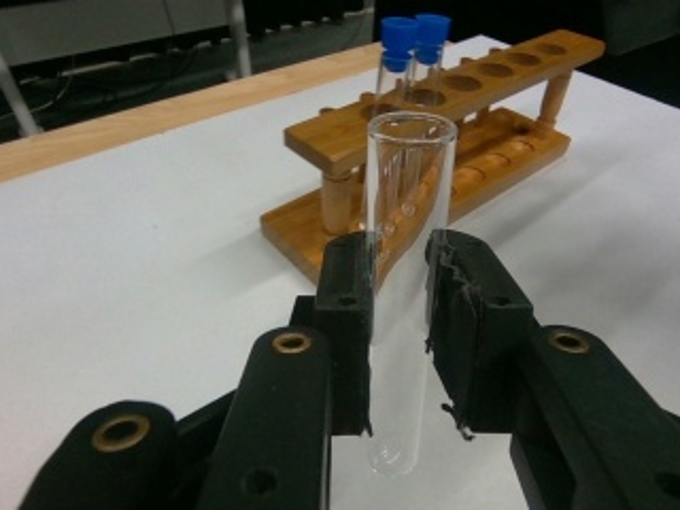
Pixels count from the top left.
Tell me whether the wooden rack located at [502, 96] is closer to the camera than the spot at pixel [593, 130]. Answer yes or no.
yes
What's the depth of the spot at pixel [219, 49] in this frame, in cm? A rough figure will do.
213 centimeters
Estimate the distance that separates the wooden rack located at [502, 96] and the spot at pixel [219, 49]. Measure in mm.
2160 millimeters
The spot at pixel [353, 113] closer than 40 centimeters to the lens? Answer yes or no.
yes
